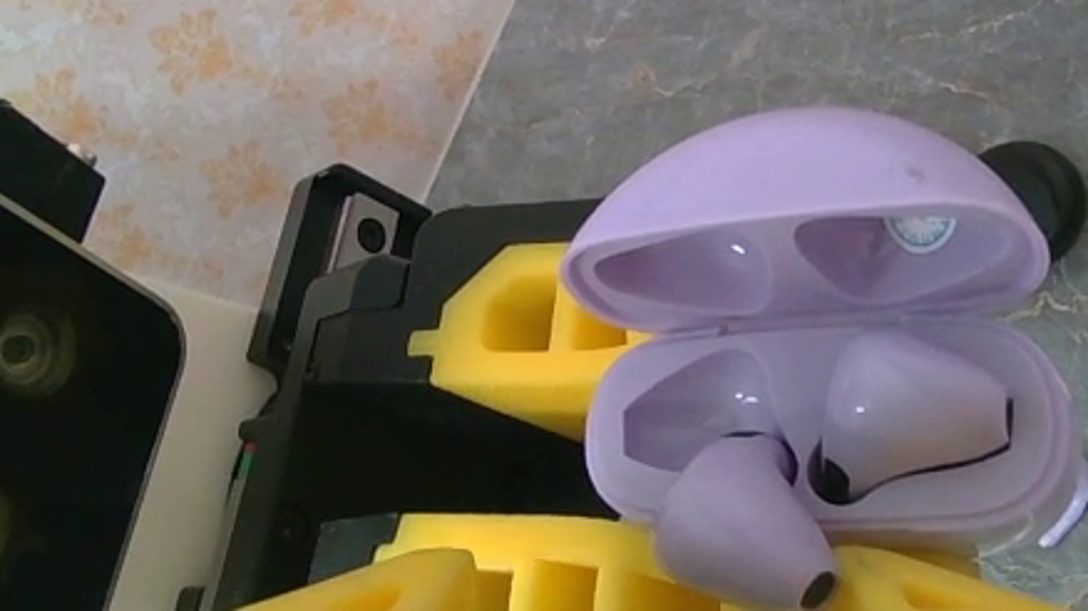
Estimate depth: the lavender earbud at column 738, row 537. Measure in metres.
about 0.083 metres
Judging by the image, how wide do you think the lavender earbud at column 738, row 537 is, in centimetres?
about 1.3 centimetres
